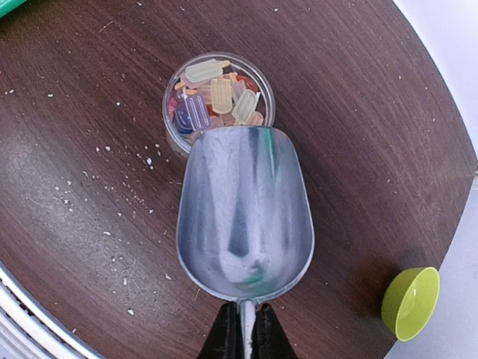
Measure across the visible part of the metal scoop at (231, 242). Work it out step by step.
Real span ≈ 5.9 cm
Edges: (177, 251), (313, 231)
Span in pixels = sqrt((313 - 177)^2 + (251 - 231)^2) = 137 px
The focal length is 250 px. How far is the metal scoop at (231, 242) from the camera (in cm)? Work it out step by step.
Depth = focal length * real span / span in pixels = 250 * 5.9 / 137 = 10.8 cm
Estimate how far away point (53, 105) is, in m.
0.18
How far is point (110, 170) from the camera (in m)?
0.20
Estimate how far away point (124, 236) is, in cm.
20.5
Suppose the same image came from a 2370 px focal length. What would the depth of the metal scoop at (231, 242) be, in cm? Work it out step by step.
Depth = focal length * real span / span in pixels = 2370 * 5.9 / 137 = 102.1 cm
